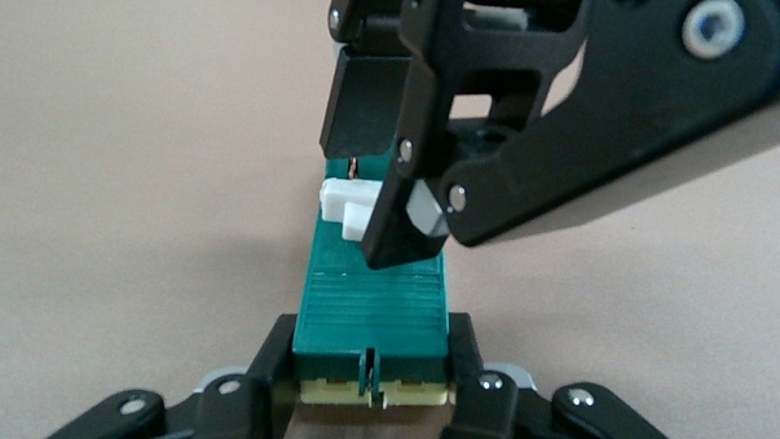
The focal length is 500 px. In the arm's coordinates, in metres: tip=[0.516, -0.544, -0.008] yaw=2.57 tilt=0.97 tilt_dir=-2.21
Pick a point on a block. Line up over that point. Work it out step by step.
Block: pixel (375, 295)
Where the gripper would land: (374, 341)
Offset right in the picture ≈ 0.000 m
Offset up in the picture ≈ -0.002 m
Picture right, in the arm's axes = (cos(yaw), sin(yaw)) = (cos(2.57), sin(2.57)) = (-0.841, 0.541)
Picture up, in the arm's axes = (-sin(yaw), cos(yaw)) = (-0.541, -0.841)
Move = offset right · picture right + offset up · picture up = 0.000 · (-0.841, 0.541) + (-0.002) · (-0.541, -0.841) = (0.001, 0.002) m
Target = tip + move = (0.516, -0.544) + (0.001, 0.002) = (0.517, -0.542) m
Length of the move = √(0.001² + 0.002²) = 0.002 m
Lined up before the move (within 0.02 m)? 0.002 < 0.02, so yes
